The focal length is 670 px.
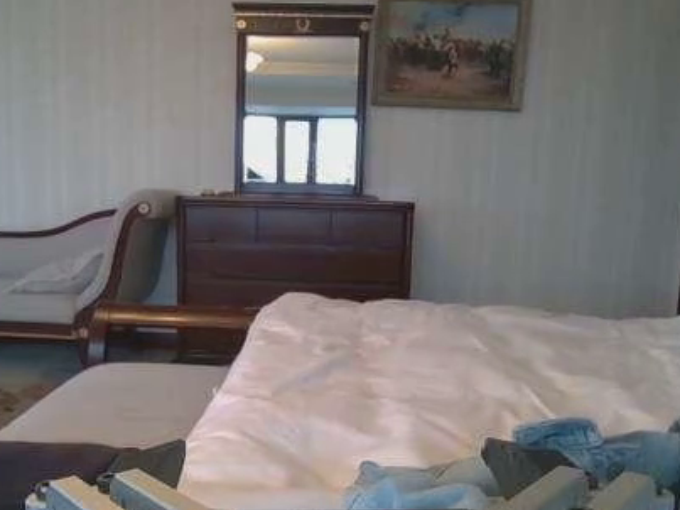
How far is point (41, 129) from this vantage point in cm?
365.1

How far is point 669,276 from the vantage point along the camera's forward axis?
381.5 cm

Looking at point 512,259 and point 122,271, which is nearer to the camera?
point 122,271

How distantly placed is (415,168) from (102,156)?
1739 millimetres

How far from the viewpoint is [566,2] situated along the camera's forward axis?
3.68m

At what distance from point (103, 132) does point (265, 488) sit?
3.41 m

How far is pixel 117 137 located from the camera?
144.30 inches

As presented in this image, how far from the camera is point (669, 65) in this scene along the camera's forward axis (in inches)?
146.43

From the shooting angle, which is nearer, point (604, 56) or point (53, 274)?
point (53, 274)

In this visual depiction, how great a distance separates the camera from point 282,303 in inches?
65.07

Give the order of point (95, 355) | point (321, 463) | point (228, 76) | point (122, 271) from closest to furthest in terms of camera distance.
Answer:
1. point (321, 463)
2. point (95, 355)
3. point (122, 271)
4. point (228, 76)

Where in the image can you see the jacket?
(670, 480)

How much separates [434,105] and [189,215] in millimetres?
1456

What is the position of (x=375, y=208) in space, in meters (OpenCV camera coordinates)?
(0.168, -0.220, 3.261)

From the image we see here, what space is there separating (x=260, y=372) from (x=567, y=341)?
0.71 meters

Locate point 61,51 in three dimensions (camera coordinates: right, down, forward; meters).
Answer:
(-1.521, -1.109, 3.620)

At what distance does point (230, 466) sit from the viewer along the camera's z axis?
0.65m

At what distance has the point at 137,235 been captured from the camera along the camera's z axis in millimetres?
3039
